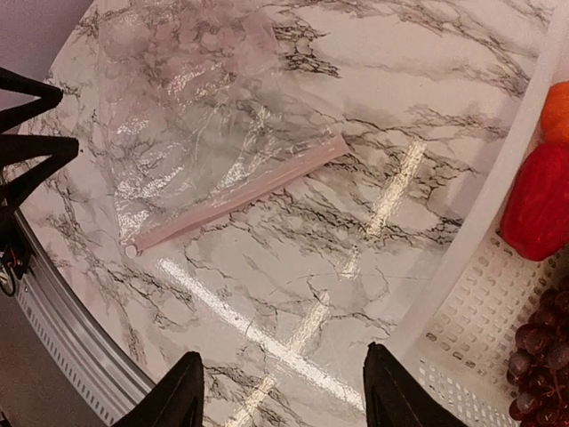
- the white basket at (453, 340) horizontal side vs hand: right
- tool-frame move to the red pepper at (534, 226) (centimeters; use signs: + is right and down and forward): [17.9, -0.7, 7.8]
